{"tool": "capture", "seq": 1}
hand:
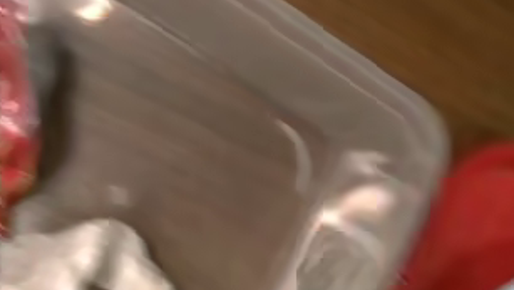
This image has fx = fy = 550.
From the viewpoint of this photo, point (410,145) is 8in away.
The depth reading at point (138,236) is 11in.
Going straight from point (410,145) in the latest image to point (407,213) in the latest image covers 1in.
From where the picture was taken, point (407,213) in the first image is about 8in away.
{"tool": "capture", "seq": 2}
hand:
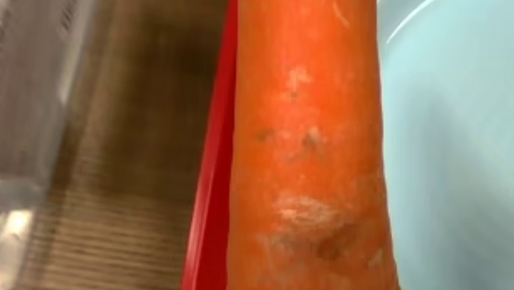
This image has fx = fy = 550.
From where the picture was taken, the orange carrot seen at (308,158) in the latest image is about 3in away.
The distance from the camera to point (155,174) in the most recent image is 8in.
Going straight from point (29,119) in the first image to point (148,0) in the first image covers 3in.
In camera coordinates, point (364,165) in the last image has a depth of 3in.
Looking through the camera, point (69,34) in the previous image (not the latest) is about 11in away.
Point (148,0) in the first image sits 11in from the camera.
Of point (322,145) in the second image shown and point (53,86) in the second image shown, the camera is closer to point (322,145) in the second image shown.
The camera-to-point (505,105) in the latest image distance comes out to 8in.
